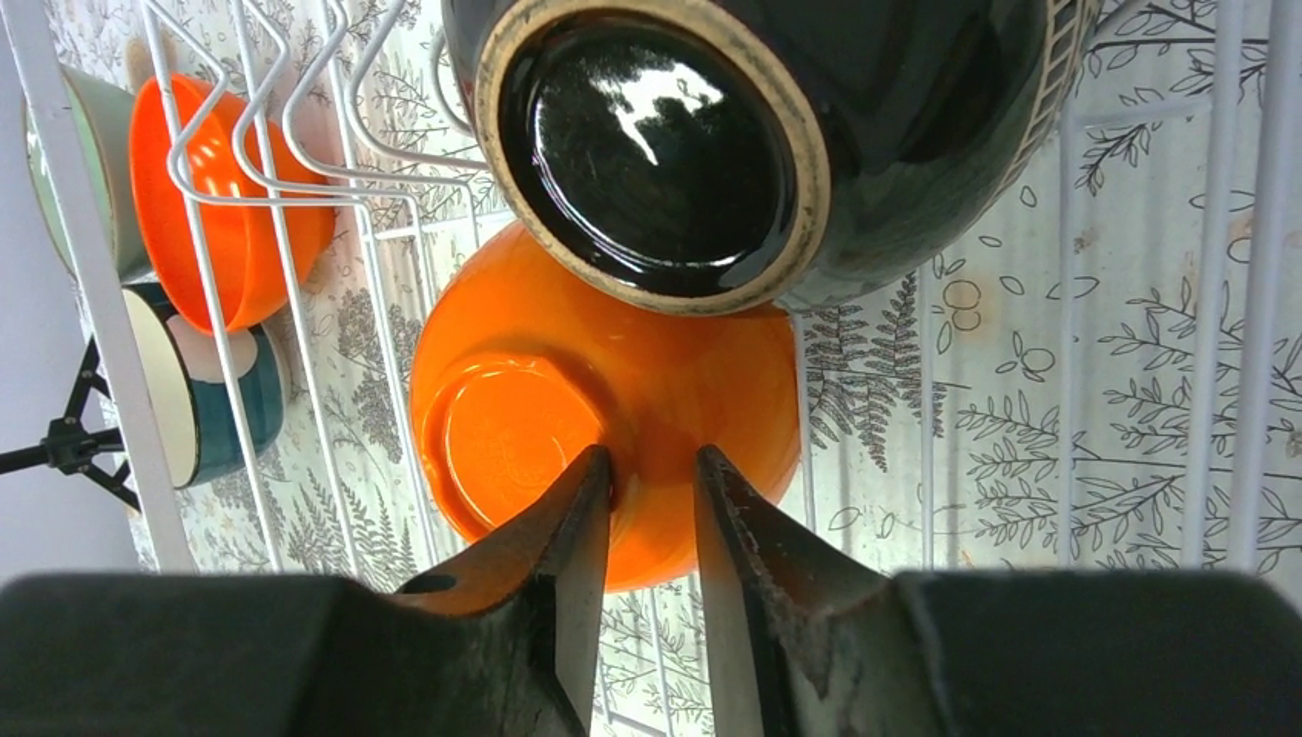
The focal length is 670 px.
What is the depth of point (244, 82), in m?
0.346
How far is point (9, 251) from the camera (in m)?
0.588
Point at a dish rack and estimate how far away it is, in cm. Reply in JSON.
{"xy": [1032, 406], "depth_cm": 16.7}
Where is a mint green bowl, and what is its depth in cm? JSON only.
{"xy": [102, 103], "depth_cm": 32.6}
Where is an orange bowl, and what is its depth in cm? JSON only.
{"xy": [553, 369], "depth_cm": 14.5}
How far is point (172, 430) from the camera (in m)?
0.339
